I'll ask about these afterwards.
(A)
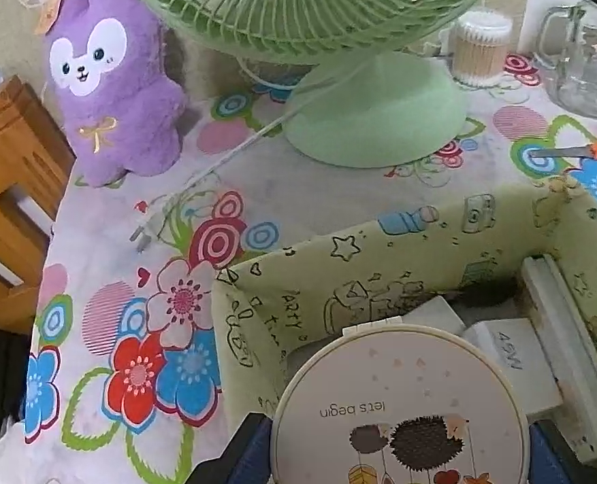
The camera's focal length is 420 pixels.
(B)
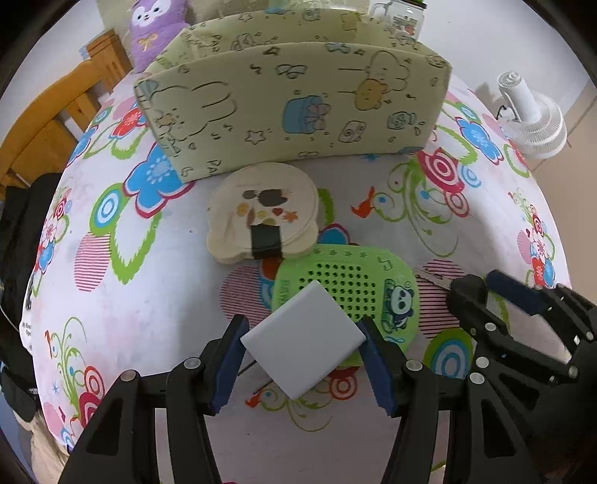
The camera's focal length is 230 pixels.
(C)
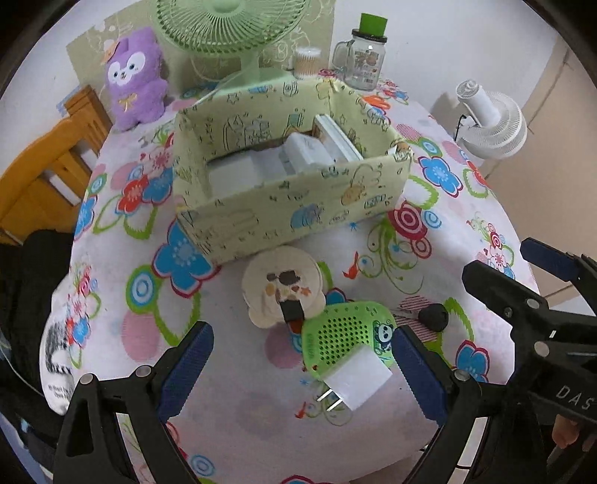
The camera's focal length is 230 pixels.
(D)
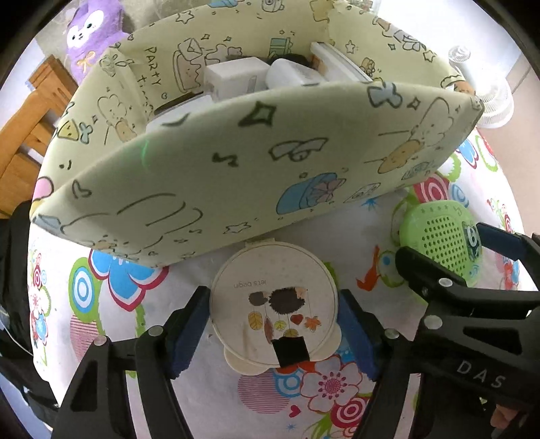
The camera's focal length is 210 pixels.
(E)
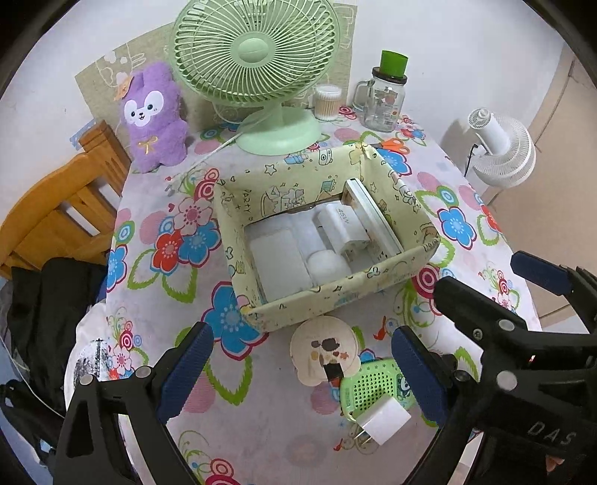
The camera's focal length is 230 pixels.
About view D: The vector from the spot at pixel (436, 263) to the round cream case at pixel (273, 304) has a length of 9.7 centimeters.
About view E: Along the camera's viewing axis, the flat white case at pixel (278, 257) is 25.1 centimeters out.
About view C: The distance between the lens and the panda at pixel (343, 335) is 19.4 centimeters.
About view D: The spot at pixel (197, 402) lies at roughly 10.2 centimeters from the camera.
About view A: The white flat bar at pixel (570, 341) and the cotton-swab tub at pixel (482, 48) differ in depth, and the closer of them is the white flat bar.
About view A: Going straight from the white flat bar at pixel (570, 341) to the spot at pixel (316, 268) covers 13.7 centimeters.
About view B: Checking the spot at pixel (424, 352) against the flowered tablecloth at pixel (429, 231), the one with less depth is the spot at pixel (424, 352).
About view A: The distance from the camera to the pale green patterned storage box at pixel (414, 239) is 19.0 centimeters.
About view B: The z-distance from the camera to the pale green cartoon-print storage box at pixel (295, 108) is 11.3 centimeters.
